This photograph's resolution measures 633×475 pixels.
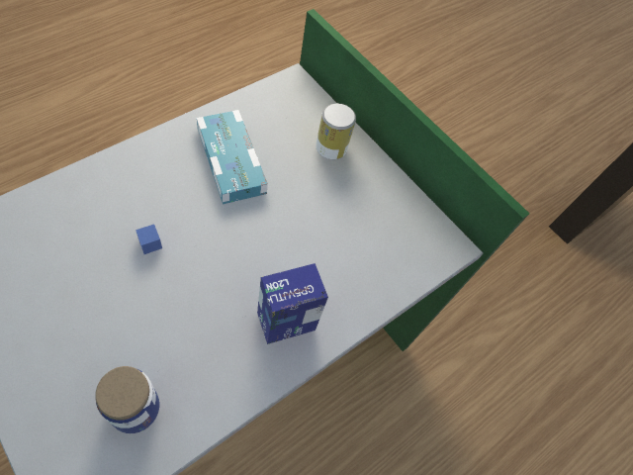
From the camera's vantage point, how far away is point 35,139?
1.934m

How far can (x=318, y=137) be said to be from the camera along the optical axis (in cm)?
116.9

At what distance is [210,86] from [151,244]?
135.7 cm

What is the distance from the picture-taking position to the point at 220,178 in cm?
108.8

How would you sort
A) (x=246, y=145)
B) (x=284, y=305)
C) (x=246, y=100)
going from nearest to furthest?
1. (x=284, y=305)
2. (x=246, y=145)
3. (x=246, y=100)

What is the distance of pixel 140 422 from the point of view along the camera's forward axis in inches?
31.74

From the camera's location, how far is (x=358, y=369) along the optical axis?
5.459ft

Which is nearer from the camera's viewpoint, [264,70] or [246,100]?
[246,100]

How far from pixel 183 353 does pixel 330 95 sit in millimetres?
746

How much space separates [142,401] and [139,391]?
1.6cm

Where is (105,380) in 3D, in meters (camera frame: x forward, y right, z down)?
(0.780, -0.323, 0.219)

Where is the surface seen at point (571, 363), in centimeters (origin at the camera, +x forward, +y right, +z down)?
(177.7, 83.8, 41.6)

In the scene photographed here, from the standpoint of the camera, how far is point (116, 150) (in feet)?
3.719

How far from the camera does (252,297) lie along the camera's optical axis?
100.6 cm

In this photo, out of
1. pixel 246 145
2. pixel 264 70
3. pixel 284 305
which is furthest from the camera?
pixel 264 70

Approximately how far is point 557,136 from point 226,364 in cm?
192.8

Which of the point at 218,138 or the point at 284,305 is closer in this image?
the point at 284,305

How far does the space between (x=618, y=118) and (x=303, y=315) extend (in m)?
2.142

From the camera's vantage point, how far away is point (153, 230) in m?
1.006

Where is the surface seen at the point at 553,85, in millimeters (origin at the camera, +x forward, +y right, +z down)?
(2460, 1081, -695)

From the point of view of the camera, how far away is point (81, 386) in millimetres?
879

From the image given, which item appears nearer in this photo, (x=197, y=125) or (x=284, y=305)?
(x=284, y=305)

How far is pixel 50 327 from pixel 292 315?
446 mm
